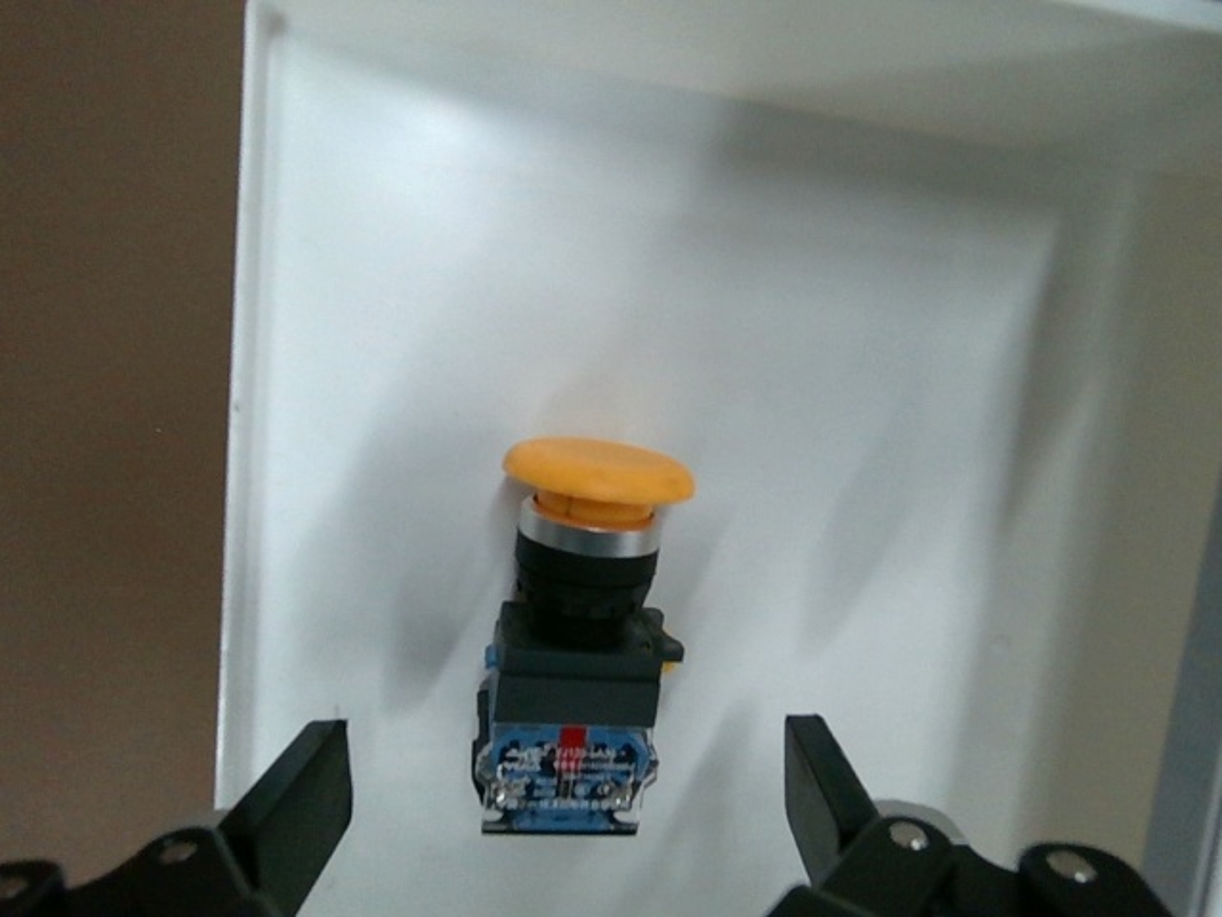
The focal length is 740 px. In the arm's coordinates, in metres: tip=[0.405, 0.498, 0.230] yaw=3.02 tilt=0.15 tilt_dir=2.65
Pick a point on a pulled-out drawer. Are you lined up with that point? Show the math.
Pulled-out drawer: pixel (860, 342)
Going straight down, the gripper lands at: (566, 730)
Offset right in the image ≈ 0.078 m
Offset up in the image ≈ 0.083 m
Image right, in the arm's axes = (cos(yaw), sin(yaw)) = (cos(3.02), sin(3.02)) = (-0.993, 0.121)
Image up, in the arm's axes = (-sin(yaw), cos(yaw)) = (-0.121, -0.993)
Move = offset right × image right + offset up × image up = 0.078 × (-0.993, 0.121) + 0.083 × (-0.121, -0.993) = (-0.087, -0.073) m
Goal = tip + move = (0.405, 0.498) + (-0.087, -0.073) = (0.318, 0.425) m
Distance to move = √((-0.087)² + (-0.073)²) = 0.114 m
Lined up (within 0.02 m)? 0.114 ≥ 0.02, so no
